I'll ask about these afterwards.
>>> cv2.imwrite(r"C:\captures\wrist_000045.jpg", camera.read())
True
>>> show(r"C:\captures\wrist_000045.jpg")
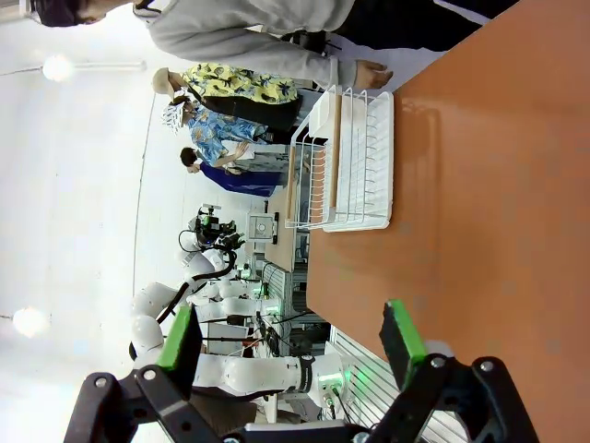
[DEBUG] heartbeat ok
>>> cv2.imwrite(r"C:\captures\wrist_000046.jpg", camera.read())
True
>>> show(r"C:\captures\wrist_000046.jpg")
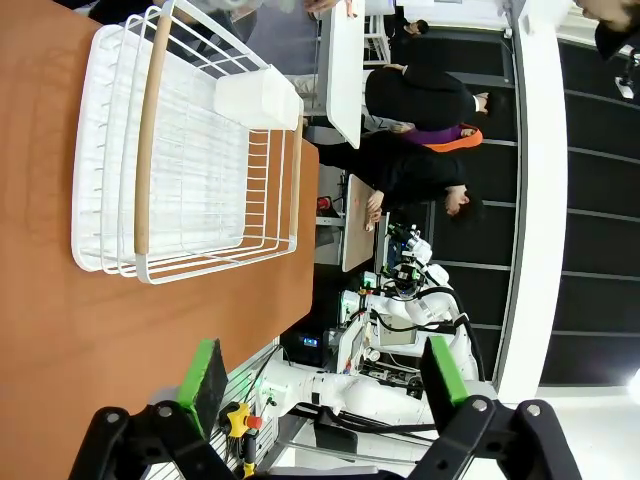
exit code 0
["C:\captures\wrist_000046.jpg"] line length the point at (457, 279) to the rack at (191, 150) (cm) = 343
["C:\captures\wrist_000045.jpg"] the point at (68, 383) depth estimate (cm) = 361
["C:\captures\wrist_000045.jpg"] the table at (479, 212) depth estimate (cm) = 45
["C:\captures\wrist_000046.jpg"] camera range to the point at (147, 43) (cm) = 42
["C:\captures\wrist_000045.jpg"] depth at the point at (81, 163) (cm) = 401
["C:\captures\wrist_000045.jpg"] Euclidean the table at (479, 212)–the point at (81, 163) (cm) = 495
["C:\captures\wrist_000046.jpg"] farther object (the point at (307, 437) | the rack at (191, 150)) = point at (307, 437)
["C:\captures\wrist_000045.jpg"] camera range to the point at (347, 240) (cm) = 93
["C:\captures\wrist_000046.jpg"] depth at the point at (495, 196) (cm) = 333
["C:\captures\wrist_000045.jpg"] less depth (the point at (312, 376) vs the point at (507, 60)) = point at (507, 60)
